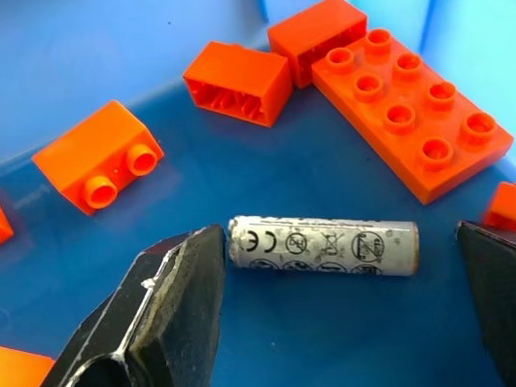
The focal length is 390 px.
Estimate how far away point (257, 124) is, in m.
0.126
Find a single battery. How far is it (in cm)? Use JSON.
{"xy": [323, 247], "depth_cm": 9.3}
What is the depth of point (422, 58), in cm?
12.4
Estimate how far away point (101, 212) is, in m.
0.116
